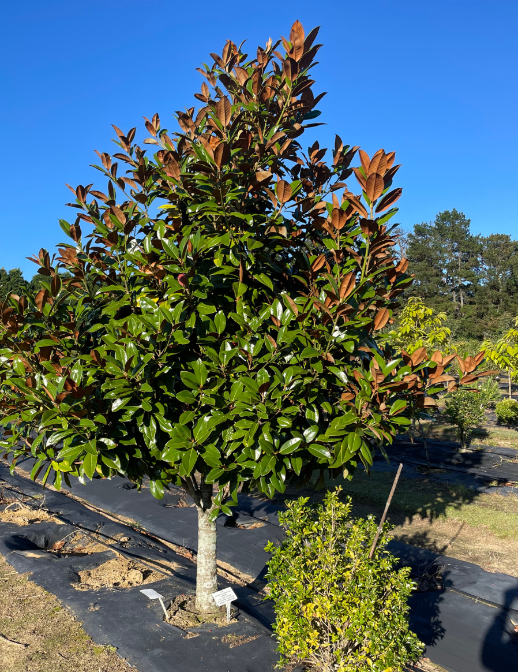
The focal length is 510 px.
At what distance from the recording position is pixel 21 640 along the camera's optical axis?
5.06 metres

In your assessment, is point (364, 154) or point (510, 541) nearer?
point (364, 154)

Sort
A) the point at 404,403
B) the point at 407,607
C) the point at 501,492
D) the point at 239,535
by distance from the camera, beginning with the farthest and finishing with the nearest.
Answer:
1. the point at 501,492
2. the point at 239,535
3. the point at 407,607
4. the point at 404,403

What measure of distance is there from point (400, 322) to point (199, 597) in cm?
1391

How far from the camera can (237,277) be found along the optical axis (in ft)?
14.0

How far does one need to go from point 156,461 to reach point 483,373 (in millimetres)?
2696

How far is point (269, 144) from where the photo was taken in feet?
14.8

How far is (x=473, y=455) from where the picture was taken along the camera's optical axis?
15.1m

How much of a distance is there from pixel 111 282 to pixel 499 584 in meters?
6.28

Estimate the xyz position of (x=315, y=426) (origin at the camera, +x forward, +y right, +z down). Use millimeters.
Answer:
(3632, 408, 652)

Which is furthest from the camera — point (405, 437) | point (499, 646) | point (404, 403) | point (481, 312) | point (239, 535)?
point (481, 312)

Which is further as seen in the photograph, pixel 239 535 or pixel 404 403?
pixel 239 535

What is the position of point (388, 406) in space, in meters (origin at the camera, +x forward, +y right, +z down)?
(3.47, 0.89, 0.49)

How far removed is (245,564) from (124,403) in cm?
506

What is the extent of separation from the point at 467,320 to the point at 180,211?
4268 cm

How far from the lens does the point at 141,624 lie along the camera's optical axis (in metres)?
5.12

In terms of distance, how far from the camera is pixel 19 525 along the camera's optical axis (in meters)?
8.45

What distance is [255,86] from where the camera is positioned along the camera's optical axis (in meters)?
4.59

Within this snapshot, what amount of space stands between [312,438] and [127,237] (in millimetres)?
2427

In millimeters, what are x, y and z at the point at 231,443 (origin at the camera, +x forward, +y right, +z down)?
(3513, -193, 755)

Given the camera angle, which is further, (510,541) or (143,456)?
(510,541)

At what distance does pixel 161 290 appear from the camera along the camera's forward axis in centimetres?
410

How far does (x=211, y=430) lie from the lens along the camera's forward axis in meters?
3.60
